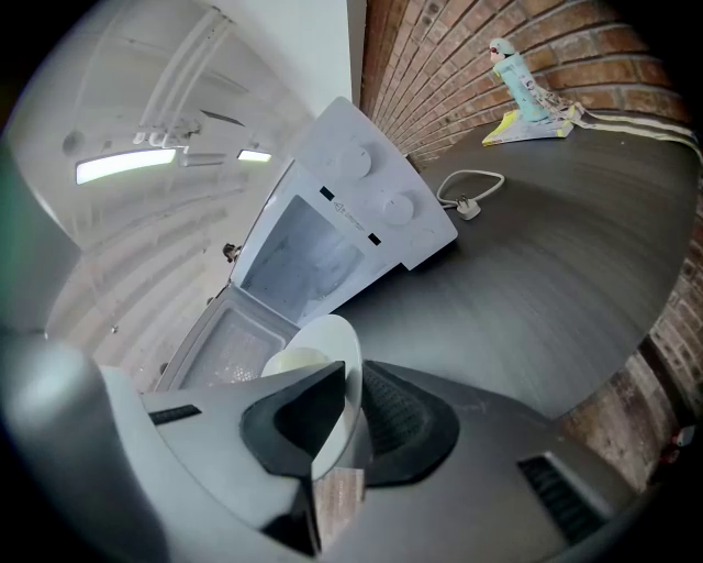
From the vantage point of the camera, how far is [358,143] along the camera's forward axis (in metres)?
0.16

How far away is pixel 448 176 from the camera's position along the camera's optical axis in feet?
1.18

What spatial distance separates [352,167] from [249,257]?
0.27m

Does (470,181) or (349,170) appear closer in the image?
(349,170)

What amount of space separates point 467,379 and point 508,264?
0.447 feet

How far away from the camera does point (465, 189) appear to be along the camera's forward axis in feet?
0.97

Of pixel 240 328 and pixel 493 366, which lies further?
pixel 240 328

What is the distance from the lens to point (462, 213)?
242 millimetres

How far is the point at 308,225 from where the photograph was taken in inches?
20.91

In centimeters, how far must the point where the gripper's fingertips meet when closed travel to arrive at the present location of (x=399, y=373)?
4.0

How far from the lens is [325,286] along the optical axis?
43.7cm

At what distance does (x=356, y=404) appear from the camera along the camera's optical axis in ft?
0.32

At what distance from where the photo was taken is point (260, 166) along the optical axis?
11.631ft

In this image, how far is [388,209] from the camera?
18.9cm

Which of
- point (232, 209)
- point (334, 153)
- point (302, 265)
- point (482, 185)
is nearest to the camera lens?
point (334, 153)

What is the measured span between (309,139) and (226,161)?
3.35 meters

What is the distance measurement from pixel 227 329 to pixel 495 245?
512 mm

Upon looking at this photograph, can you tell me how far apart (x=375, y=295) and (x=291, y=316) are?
0.25 meters

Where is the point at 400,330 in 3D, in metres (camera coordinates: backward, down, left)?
(-0.222, 0.071, -0.065)

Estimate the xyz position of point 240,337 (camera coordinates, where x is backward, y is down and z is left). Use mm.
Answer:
(-324, 131, 261)

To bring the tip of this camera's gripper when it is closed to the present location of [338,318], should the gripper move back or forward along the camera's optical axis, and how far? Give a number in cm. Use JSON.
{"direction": "forward", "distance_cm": 2.7}

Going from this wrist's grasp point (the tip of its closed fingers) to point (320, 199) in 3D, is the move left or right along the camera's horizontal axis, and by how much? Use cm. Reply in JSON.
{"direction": "left", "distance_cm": 4.4}

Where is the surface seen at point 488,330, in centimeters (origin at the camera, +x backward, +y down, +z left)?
(-13.4, 5.0, -13.3)

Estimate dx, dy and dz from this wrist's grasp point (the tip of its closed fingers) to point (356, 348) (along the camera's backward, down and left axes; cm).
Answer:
(-0.7, -0.4, -0.9)

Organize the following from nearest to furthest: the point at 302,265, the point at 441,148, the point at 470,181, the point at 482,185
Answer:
1. the point at 482,185
2. the point at 470,181
3. the point at 302,265
4. the point at 441,148

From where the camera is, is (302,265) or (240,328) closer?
(240,328)

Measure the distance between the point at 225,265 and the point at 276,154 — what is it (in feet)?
11.37
